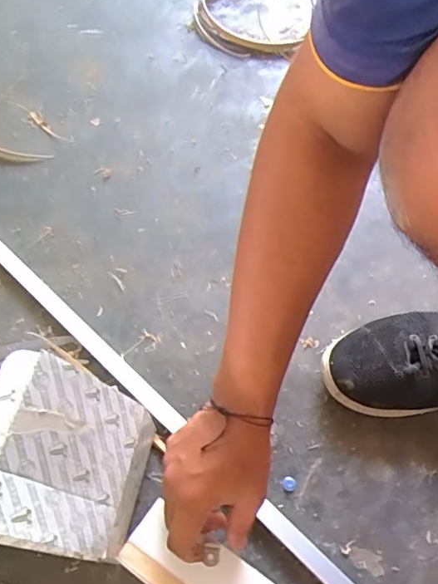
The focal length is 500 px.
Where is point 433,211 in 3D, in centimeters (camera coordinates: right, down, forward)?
(9.1, -3.4, 21.4)

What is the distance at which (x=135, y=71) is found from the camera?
78.9cm

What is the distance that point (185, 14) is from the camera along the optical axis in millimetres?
863

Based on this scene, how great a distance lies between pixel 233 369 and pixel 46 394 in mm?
137

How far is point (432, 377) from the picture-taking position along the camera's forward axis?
0.482 m

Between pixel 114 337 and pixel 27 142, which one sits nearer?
pixel 114 337

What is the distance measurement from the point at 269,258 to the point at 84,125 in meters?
0.476

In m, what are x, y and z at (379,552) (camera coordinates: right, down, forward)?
(0.147, 0.238, 0.445)

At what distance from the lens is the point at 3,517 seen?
0.317 metres

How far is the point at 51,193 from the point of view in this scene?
654 mm

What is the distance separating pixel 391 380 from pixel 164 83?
0.548 meters

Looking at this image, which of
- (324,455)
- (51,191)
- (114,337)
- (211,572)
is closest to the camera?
(211,572)

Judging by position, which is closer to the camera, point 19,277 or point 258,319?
point 258,319

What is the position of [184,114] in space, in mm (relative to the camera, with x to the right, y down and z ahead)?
(-50, -255, 740)

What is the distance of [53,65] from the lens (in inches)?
30.95

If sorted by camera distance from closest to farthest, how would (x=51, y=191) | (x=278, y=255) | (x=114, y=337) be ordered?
(x=278, y=255)
(x=114, y=337)
(x=51, y=191)

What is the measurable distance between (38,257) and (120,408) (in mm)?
269

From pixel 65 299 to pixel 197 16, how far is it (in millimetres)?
531

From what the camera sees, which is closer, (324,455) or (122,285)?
(324,455)

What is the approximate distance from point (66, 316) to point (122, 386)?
10.7 cm

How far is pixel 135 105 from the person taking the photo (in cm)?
73.8

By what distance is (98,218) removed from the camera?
2.092 ft

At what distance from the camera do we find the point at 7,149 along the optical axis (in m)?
0.697
